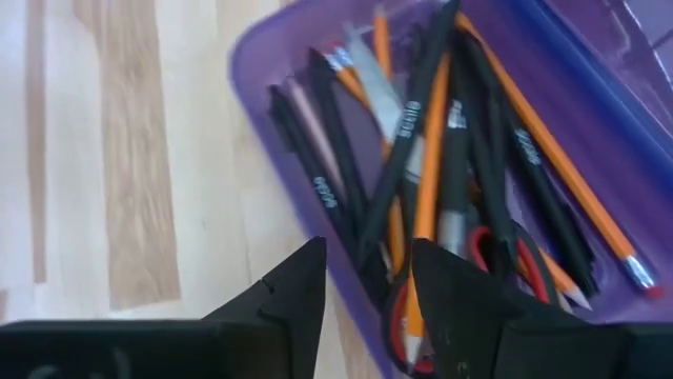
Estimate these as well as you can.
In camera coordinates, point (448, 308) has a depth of 7.8 centimetres.
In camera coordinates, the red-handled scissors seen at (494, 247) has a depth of 16.1 centimetres.
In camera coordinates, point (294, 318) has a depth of 6.2 centimetres.
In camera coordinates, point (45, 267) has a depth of 21.4 centimetres.
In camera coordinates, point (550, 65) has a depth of 17.4 centimetres.
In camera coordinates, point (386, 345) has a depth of 15.9 centimetres.
